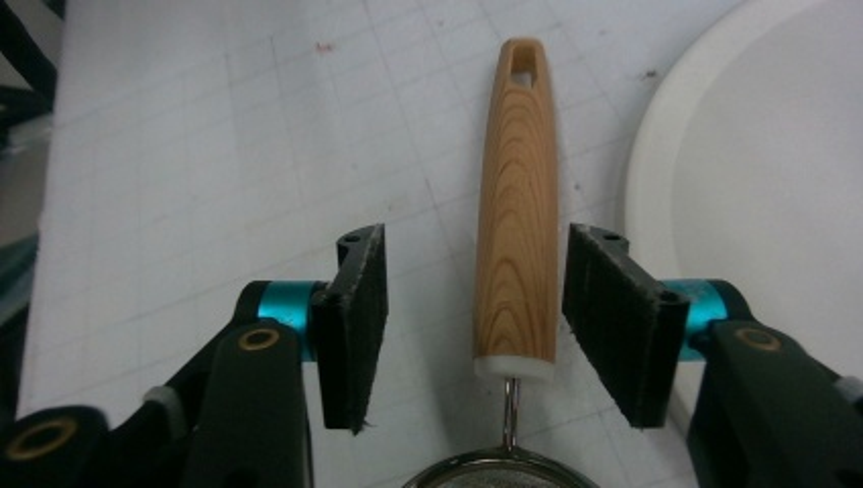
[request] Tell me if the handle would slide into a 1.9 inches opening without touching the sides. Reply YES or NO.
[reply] YES
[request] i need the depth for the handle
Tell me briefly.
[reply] 4.7 inches, roughly.
